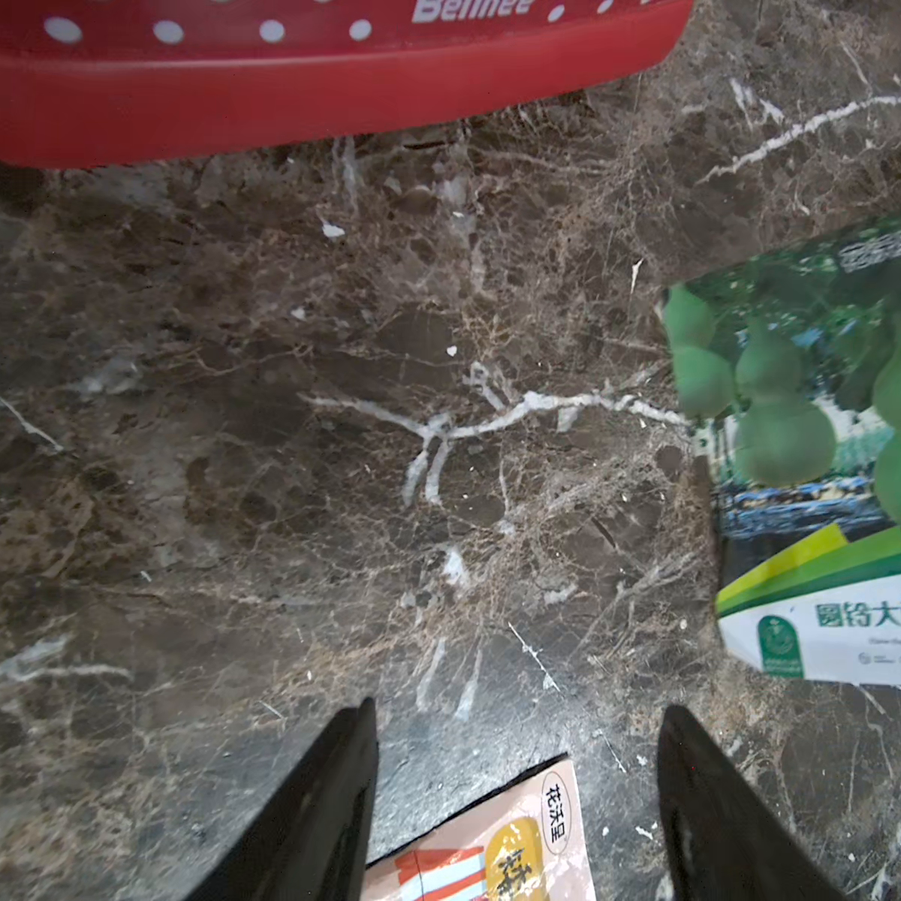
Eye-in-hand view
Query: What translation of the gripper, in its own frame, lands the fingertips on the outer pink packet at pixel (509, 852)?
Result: Left by 0 millimeters, then down by 117 millimeters, then forward by 40 millimeters.
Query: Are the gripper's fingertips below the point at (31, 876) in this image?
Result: No.
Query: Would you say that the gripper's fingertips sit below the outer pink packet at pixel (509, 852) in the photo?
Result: No.
